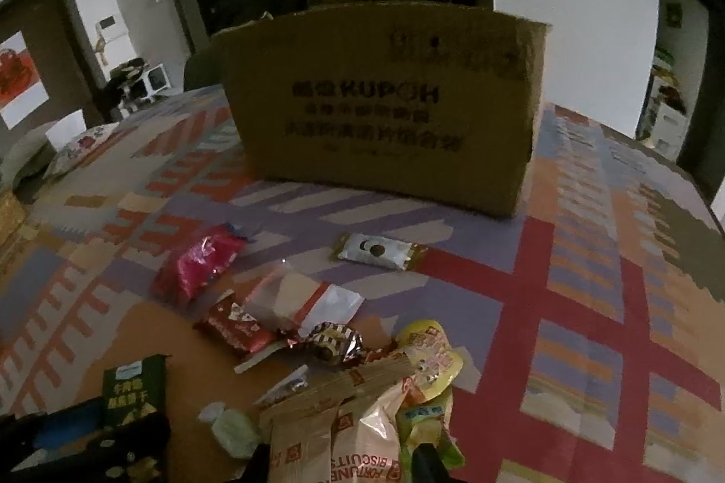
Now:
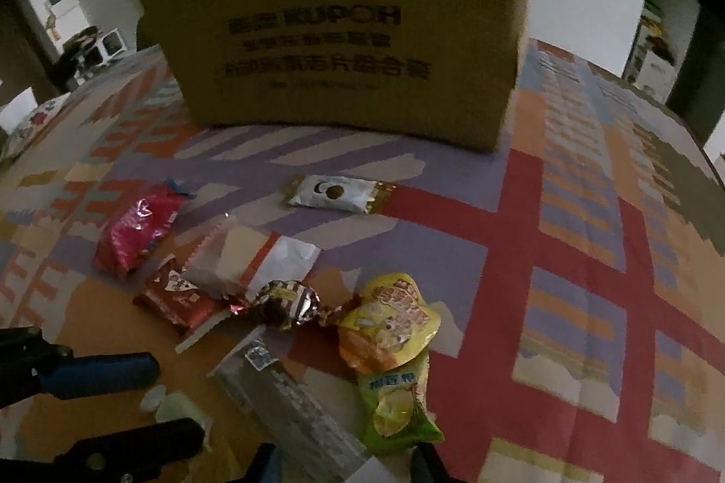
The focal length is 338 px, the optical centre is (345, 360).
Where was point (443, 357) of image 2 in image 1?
[464, 393]
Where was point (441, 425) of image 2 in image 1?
[462, 449]
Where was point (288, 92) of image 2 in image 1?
[338, 156]
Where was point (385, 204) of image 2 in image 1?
[419, 263]
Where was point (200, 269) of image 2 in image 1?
[259, 305]
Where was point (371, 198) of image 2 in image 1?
[408, 258]
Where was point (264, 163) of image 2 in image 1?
[315, 218]
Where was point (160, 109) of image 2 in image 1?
[214, 154]
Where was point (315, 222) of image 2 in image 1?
[360, 274]
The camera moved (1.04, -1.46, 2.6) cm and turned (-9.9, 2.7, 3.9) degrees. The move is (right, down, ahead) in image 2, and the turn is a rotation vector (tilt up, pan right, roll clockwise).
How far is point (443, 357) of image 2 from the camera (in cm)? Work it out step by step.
Match in image 1: (464, 393)
Lens distortion: small
Without the rotation = (464, 393) rotated by (9.9, -2.7, -3.9) degrees = (446, 327)
Disparity in y = 327 - 357 = -30 px
Pixels from centre = 327 - 360 = -33 px
Depth = (focal length × move down - pixels from centre × move ahead) / disparity = (338 × (-1.46) - (-33) × 2.6) / (-30) = (-493.48 - (-85.8)) / (-30) = -407.68 / (-30) = 13.6 cm
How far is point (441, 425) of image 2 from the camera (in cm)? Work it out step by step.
Match in image 1: (462, 449)
Lens distortion: too large to triangulate
Depth by eye ≈ 12.8 cm
